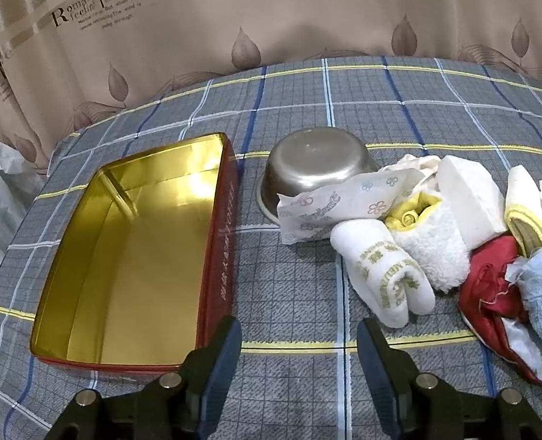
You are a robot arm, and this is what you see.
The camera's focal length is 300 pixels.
what is distance between the fluffy white towel located at (434, 246) and the point at (447, 314)
Answer in a sentence.

That's roughly 2.1 inches.

Please tell me whether the point at (482, 308) or the point at (447, 314) is farther from the camera. Answer in a sentence.

The point at (447, 314) is further away.

Is the distance from the camera to the point at (396, 60) greater than the distance to the fluffy white towel located at (434, 246)? Return a boolean.

true

